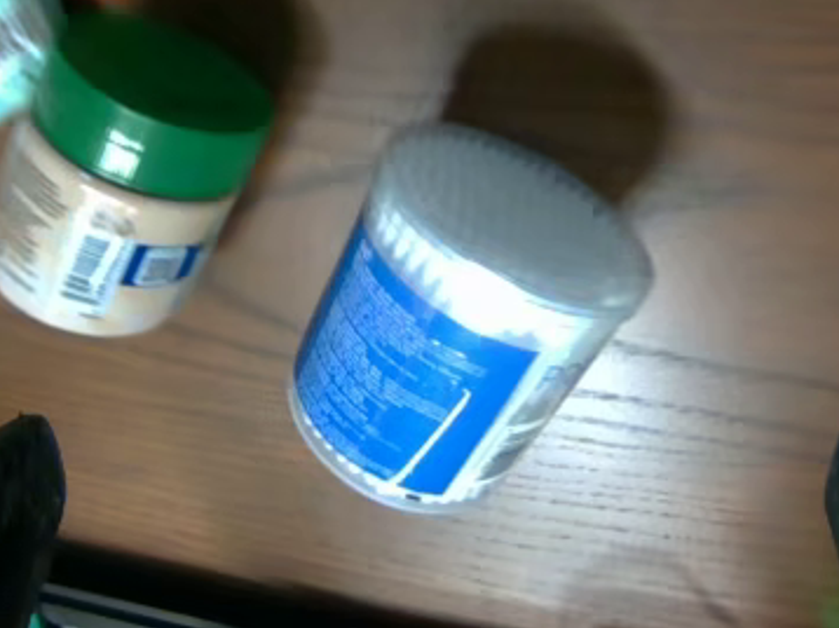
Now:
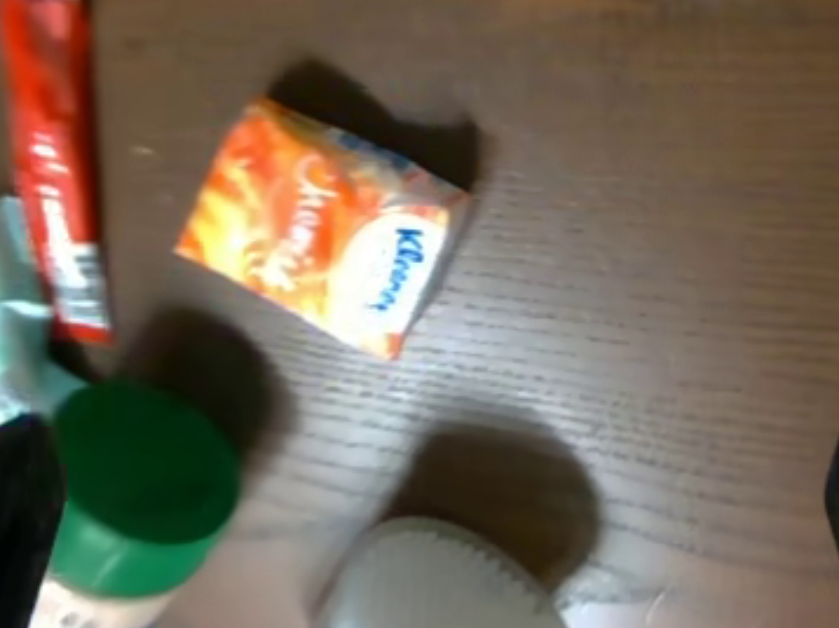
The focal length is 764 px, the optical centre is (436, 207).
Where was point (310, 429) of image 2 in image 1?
[343, 55]
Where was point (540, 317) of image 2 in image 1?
out of view
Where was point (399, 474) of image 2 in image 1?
[442, 94]
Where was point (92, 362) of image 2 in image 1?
[108, 12]
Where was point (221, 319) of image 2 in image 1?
out of view
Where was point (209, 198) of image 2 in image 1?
out of view
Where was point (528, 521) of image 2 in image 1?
[588, 129]
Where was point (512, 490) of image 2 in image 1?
[568, 95]
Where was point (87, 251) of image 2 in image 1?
out of view
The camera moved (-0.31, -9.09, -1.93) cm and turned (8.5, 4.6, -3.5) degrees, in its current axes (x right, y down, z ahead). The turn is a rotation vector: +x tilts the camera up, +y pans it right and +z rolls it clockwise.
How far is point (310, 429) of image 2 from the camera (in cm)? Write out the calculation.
Same point in image 1: (343, 55)
Lens distortion: small
Corrected for the turn = (343, 55) rotated by (-8.5, -4.6, 3.5) degrees = (288, 162)
Shift in y = 162 - 429 = -267 px
Pixels from centre = 162 - 207 = -45 px
Depth = (focal length * move down - pixels from centre * move ahead) / shift = (764 * (-9.09) - (-45) * (-1.93)) / (-267) = (-6944.76 - 86.85) / (-267) = -7031.61 / (-267) = 26.3 cm
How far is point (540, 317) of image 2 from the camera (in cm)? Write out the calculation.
Same point in image 1: out of view, so can't triangulate
Depth by eye ~ 23.7 cm
